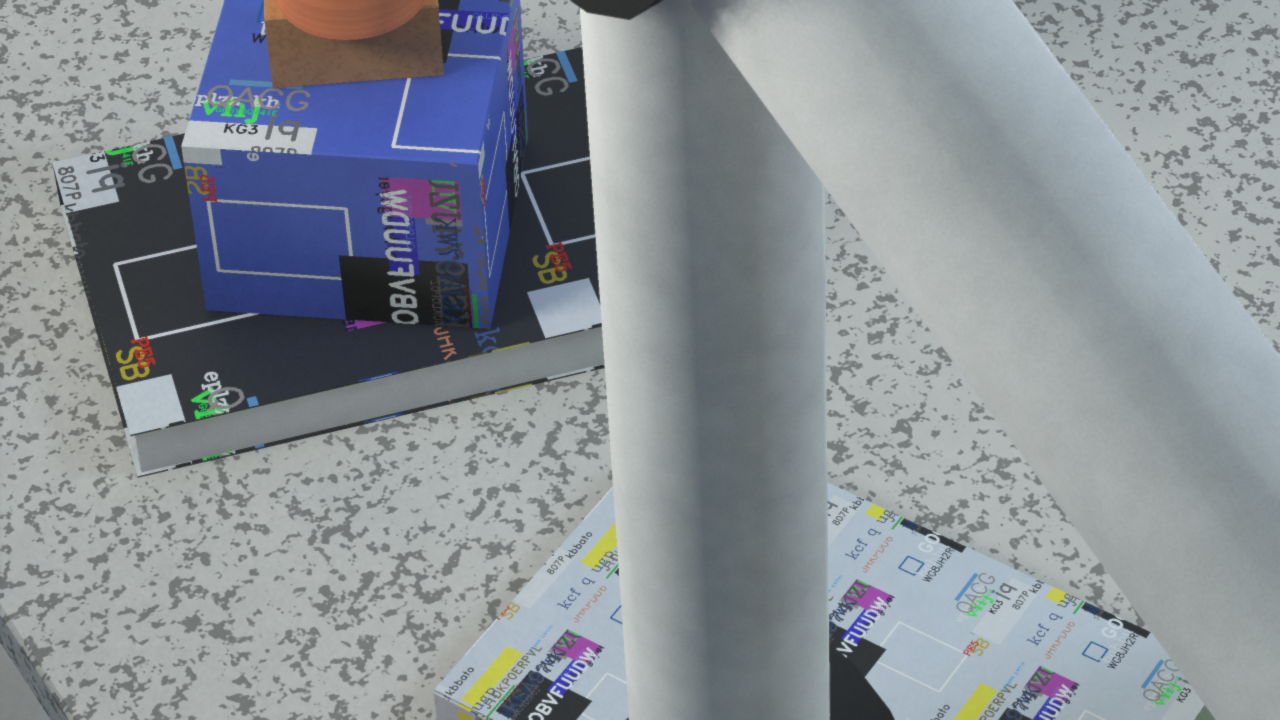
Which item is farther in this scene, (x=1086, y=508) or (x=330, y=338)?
(x=330, y=338)

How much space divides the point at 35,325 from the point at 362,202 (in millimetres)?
175

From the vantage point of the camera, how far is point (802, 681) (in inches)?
42.21

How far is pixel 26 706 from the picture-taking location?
219.0cm

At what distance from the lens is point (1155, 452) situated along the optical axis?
81.2 centimetres

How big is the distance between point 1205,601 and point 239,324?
75.2cm

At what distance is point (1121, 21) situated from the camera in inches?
65.35

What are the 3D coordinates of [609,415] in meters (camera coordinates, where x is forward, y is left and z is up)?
(1.018, 0.008, -0.015)

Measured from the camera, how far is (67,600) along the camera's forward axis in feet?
4.71

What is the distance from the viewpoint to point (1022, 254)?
82.1 centimetres

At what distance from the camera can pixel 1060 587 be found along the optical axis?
1.43m

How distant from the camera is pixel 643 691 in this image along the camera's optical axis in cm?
108.2

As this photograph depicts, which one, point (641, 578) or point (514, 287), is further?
point (514, 287)

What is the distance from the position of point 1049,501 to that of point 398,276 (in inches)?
10.85

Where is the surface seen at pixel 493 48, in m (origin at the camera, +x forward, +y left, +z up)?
(1.477, 0.059, 0.125)

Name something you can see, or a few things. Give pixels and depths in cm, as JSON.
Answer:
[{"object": "box", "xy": [355, 56], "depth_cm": 145.4}]

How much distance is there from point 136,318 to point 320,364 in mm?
82

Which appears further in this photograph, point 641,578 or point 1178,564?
point 641,578
